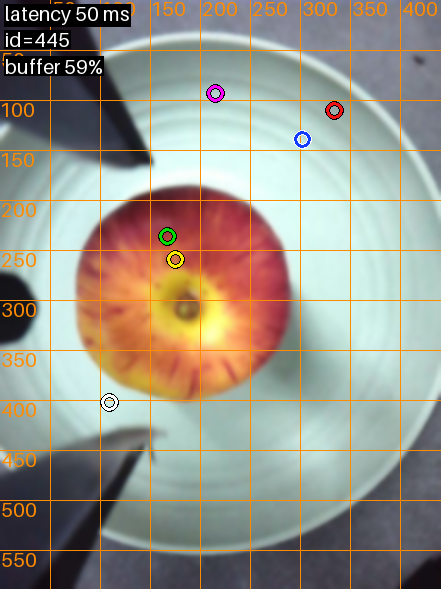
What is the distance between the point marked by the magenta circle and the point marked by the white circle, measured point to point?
They're about 13.7 cm apart.

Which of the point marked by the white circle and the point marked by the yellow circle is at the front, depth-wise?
The point marked by the yellow circle is closest.

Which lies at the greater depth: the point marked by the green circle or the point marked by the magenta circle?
The point marked by the magenta circle is farther.

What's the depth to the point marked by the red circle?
Estimated at 15.5 cm.

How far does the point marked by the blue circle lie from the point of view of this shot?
The point marked by the blue circle sits about 16.5 cm away.

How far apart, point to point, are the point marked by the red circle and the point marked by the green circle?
I'd say 8.8 cm.

